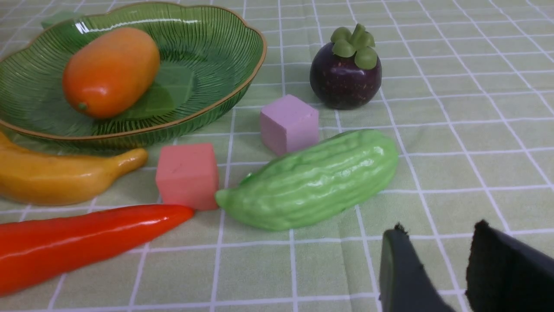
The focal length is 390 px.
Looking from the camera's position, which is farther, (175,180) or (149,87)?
(149,87)

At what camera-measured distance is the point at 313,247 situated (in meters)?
0.260

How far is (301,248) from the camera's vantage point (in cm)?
26.0

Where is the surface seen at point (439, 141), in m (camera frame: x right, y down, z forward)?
(0.130, -0.018, 0.333)

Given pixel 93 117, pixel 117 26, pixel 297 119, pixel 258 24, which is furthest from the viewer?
pixel 258 24

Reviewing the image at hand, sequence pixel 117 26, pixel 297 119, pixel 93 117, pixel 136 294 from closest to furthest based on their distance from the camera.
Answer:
pixel 136 294, pixel 297 119, pixel 93 117, pixel 117 26

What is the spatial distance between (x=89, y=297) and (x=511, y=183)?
0.303 m

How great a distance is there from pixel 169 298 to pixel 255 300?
52 millimetres

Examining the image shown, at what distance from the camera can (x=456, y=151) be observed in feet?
1.062

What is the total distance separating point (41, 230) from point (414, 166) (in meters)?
0.265

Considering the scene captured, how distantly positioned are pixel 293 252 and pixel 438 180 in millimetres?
128

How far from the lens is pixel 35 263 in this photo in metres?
0.233

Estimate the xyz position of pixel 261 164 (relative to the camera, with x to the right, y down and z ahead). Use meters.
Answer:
(-0.020, 0.001, 0.322)

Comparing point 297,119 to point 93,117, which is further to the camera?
point 93,117

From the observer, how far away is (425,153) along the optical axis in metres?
0.323

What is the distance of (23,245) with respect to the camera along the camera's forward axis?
232 millimetres

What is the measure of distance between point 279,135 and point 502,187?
0.564ft

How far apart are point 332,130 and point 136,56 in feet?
0.622

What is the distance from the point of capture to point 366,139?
0.872ft

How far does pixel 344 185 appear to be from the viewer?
0.254 m

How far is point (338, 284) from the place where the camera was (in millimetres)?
242

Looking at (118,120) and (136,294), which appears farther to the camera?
(118,120)

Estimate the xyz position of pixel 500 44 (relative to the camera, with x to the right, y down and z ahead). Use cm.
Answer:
(24.4, -13.4, 44.7)
